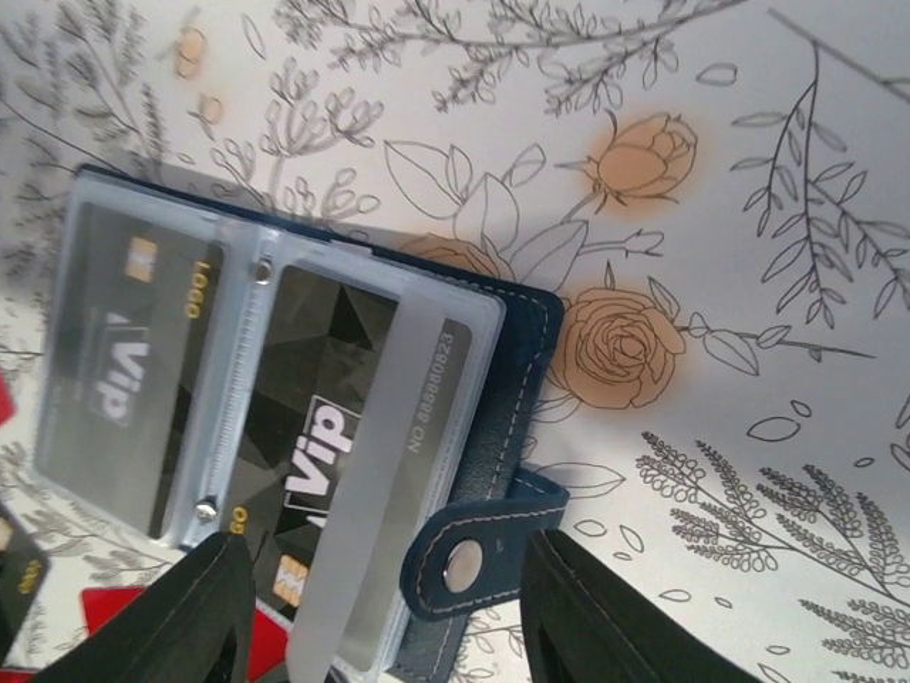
Prompt: Reading the image line by line, starting at the top like a page of text, which of the red credit card seen at (268, 653) or the black credit card seen at (142, 271) comes later?
Response: The red credit card.

Prompt: Which side edge, left or right, would the red credit card seen at (268, 653) leave the frame through if it took the shortest horizontal path out?
Response: Left.

